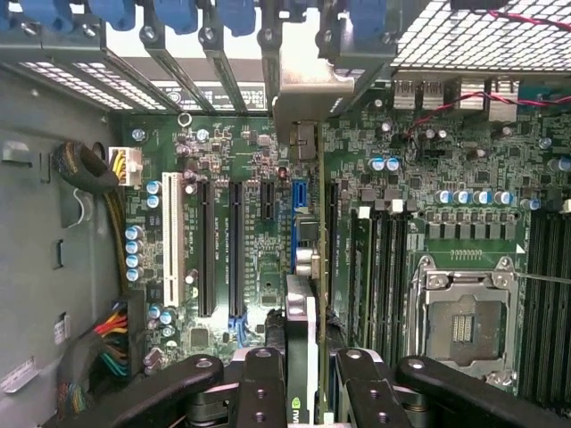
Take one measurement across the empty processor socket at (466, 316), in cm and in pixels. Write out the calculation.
Physical size ≈ 7.6 cm
Edge pixels: (409, 316), (516, 317)
Size in pixels = √((516 - 409)² + (317 - 316)²) = 107 px
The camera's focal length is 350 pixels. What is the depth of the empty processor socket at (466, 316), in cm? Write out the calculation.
Distance = focal length × physical size / size in pixels = 350 × 7.6 / 107 = 24.9 cm
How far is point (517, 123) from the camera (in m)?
0.233
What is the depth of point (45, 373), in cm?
16.6
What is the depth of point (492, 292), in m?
0.237
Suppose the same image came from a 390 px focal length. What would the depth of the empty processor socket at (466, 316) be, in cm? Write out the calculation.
Distance = focal length × physical size / size in pixels = 390 × 7.6 / 107 = 27.7 cm
